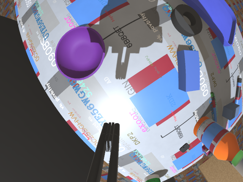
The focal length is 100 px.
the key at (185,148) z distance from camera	0.212 metres
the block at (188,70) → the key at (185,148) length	0.207 metres
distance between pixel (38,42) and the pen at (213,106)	0.441 metres
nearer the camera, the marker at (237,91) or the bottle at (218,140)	the bottle
